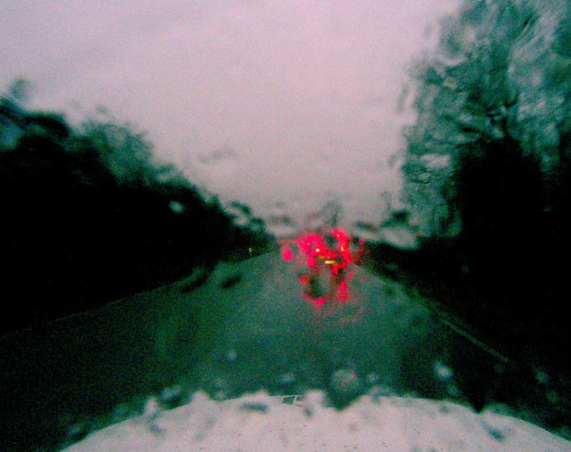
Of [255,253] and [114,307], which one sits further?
[255,253]

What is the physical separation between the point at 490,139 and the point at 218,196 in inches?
1410

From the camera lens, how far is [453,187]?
80.9ft

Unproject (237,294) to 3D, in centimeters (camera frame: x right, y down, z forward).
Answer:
(-135, 192, 1193)

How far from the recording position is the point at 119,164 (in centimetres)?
2311

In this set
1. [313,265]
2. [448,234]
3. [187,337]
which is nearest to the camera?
[187,337]

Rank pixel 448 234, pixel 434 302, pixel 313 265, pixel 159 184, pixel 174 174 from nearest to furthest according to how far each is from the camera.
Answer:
pixel 434 302
pixel 313 265
pixel 448 234
pixel 159 184
pixel 174 174

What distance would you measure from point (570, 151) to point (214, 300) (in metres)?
19.4

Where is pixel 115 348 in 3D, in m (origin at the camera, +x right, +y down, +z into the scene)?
(-2.50, 1.78, 6.25)

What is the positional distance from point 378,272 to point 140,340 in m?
14.3

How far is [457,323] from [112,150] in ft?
66.7

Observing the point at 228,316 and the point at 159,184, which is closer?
the point at 228,316

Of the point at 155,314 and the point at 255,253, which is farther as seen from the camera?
the point at 255,253

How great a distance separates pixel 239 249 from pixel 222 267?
1681cm

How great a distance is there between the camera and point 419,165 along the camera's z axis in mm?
26739

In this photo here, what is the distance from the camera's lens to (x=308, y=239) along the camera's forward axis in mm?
46146

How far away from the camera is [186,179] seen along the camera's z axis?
35.6 metres

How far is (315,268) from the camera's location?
61.0 feet

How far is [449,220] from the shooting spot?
26085 millimetres

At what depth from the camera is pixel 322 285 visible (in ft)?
61.1

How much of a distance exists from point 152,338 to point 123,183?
19.9m

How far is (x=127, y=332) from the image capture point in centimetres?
717

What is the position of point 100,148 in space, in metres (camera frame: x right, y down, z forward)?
(-8.23, -3.38, 19.25)
